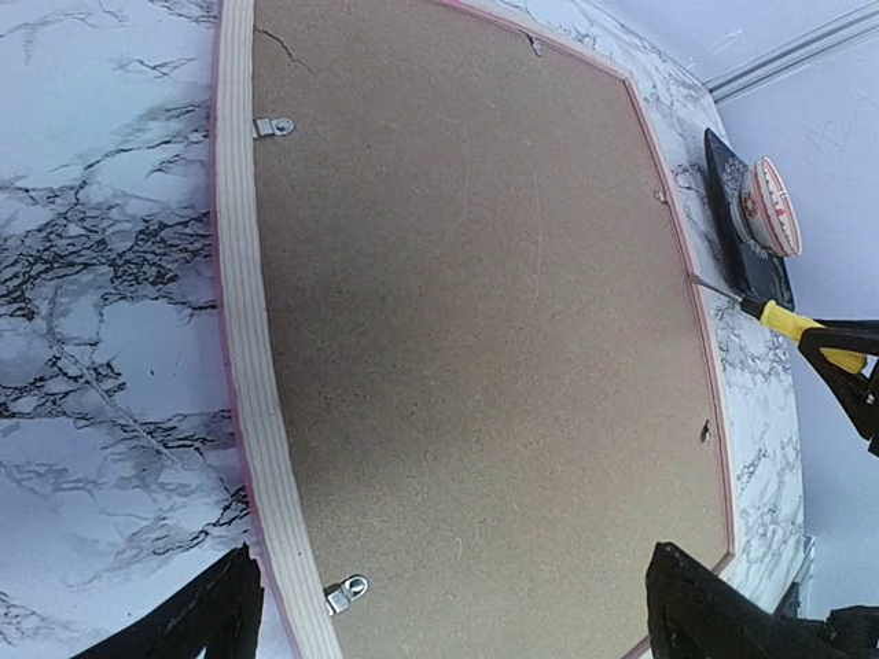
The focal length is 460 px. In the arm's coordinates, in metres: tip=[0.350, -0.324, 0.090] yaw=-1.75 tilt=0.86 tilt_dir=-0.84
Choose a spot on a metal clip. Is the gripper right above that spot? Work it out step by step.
Metal clip: pixel (344, 593)
Spot straight below the gripper: (339, 528)
Error right in the picture ≈ 0.000 m
Error up in the picture ≈ -0.024 m
Picture right, in the arm's axes = (cos(yaw), sin(yaw)) = (cos(-1.75), sin(-1.75)) = (-0.178, -0.984)
Picture up, in the arm's axes = (-sin(yaw), cos(yaw)) = (0.984, -0.178)
Move = error right × picture right + error up × picture up = 0.000 × (-0.178, -0.984) + (-0.024) × (0.984, -0.178) = (-0.024, 0.004) m
New position = tip + move = (0.350, -0.324) + (-0.024, 0.004) = (0.326, -0.320) m
Distance to move = √((-0.024)² + 0.004²) = 0.024 m
Lined up (within 0.02 m)? 0.024 ≥ 0.02, so no
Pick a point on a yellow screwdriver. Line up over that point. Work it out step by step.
Yellow screwdriver: pixel (771, 315)
Spot straight below the gripper: (339, 528)
Error right in the picture ≈ 0.264 m
Error up in the picture ≈ 0.100 m
Picture right, in the arm's axes = (cos(yaw), sin(yaw)) = (cos(-1.75), sin(-1.75)) = (-0.178, -0.984)
Picture up, in the arm's axes = (-sin(yaw), cos(yaw)) = (0.984, -0.178)
Move = error right × picture right + error up × picture up = 0.264 × (-0.178, -0.984) + 0.100 × (0.984, -0.178) = (0.051, -0.278) m
New position = tip + move = (0.350, -0.324) + (0.051, -0.278) = (0.401, -0.602) m
Distance to move = √(0.051² + (-0.278)²) = 0.283 m
Lined up before the move (within 0.02 m)? 0.283 ≥ 0.02, so no
